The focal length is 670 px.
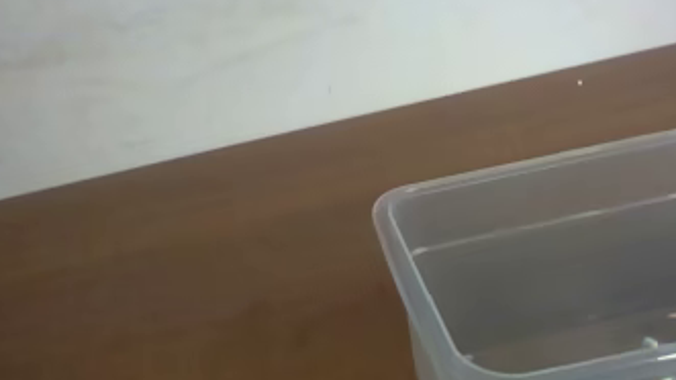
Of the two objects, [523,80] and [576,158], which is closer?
[576,158]

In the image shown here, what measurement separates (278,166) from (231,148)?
0.248 ft

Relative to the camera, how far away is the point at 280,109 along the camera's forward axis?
653mm

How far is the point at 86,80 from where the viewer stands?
1.940ft

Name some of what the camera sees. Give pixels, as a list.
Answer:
- container [605, 346]

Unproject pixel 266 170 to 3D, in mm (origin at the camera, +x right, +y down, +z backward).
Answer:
(-64, -17, -587)

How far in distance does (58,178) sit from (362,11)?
1.086 ft

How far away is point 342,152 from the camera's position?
59.8 cm

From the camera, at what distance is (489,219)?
312mm

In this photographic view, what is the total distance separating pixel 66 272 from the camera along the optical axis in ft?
1.556

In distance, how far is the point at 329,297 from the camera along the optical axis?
0.410 metres

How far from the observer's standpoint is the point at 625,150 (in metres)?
0.303

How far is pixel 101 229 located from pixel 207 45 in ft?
0.644

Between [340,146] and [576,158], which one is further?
[340,146]

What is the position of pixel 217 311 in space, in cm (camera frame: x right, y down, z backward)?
(-7.6, 7.6, -41.1)

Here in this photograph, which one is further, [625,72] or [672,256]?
[625,72]

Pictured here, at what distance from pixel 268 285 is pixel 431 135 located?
24.4 centimetres

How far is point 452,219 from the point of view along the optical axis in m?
0.308
